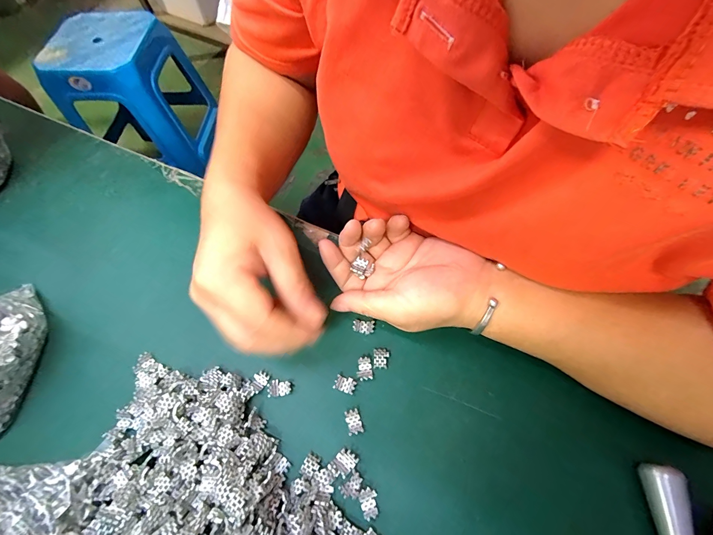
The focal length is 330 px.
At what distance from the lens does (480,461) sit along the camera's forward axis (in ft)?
0.756

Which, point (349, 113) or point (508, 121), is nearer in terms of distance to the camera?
point (508, 121)

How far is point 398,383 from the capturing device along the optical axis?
0.255 metres

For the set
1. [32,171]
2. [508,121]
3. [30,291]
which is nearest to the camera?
[508,121]

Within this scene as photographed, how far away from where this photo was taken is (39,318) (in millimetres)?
282

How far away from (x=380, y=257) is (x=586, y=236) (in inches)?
5.64

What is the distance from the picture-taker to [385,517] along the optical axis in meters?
0.217

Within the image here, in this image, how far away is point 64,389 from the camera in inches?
10.75

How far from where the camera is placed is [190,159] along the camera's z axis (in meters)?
1.068

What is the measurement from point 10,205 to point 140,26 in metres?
0.830

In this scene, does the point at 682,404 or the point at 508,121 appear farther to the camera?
the point at 682,404

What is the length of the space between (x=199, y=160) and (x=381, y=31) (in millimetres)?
1097

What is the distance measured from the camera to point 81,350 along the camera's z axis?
286 mm

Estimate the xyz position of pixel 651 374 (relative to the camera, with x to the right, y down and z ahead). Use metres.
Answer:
(0.175, 0.063, 0.195)

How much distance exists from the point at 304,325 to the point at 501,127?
16.0cm

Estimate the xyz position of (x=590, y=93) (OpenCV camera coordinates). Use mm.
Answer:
(87, -65, 123)

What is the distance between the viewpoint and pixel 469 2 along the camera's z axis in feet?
0.430

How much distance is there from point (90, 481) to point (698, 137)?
1.269ft

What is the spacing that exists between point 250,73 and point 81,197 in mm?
240

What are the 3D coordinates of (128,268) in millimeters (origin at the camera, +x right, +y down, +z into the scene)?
(-224, 1, 322)

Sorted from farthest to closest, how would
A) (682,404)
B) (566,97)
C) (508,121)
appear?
(682,404)
(508,121)
(566,97)

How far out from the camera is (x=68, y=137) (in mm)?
390
